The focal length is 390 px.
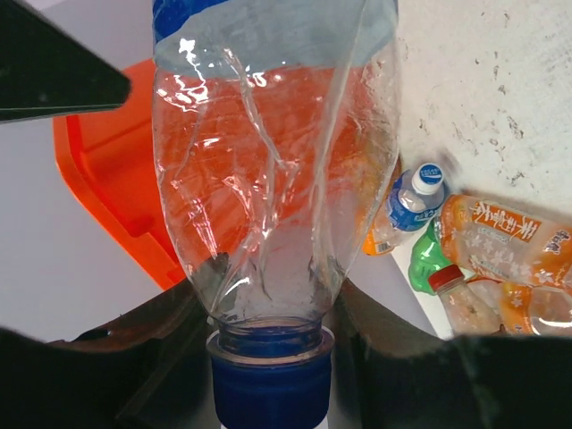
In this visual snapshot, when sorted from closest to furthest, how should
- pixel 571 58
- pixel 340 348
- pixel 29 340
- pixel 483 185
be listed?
pixel 29 340 < pixel 340 348 < pixel 571 58 < pixel 483 185

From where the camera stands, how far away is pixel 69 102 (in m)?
0.143

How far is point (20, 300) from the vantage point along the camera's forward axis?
0.737 m

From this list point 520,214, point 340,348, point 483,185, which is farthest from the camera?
point 483,185

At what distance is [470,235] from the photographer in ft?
1.350

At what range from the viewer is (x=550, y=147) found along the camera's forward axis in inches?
11.95

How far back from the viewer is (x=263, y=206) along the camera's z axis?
2.91 inches

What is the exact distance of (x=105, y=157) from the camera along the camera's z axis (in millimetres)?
416

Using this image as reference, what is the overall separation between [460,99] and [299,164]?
1.164 feet

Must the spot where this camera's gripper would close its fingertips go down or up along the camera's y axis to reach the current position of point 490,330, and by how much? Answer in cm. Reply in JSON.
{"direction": "down", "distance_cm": 10.3}

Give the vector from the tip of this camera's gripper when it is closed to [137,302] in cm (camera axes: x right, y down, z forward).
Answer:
(-28.6, 15.3, 60.3)

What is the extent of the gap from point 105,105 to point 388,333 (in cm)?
13.8

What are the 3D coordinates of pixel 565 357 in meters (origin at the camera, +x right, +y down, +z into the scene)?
(0.023, 0.012, 0.032)

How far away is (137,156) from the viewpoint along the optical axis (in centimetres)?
42.6

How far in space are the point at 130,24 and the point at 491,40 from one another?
29.70 inches

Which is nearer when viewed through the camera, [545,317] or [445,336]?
[545,317]

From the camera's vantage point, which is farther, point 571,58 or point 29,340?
point 571,58

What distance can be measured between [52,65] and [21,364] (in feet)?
0.435

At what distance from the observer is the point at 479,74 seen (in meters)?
0.333

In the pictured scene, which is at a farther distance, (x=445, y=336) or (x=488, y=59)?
(x=445, y=336)

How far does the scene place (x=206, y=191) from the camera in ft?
0.246

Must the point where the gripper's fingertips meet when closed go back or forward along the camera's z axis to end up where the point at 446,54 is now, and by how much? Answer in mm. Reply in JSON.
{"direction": "forward", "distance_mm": 207}

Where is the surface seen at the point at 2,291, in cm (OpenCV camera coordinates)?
(-54.6, 14.9, 73.6)

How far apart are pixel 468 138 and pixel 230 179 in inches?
14.86

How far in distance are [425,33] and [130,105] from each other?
0.346m

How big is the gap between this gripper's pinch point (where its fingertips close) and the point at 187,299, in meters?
0.057

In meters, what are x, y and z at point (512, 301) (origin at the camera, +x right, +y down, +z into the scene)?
(0.226, 0.087, 0.381)
